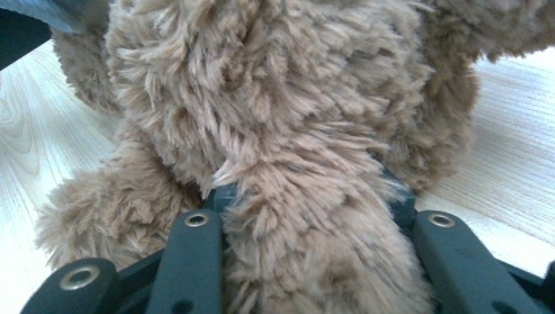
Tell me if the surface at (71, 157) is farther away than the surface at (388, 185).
yes
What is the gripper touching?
A furry limb of a stuffed toy
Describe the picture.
A fluffy brown stuffed animal sits on a pale wood-grain surface, with one of its limbs between the dark jaws of a gripper.
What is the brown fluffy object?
A plush stuffed toy
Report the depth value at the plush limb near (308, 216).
~7 cm
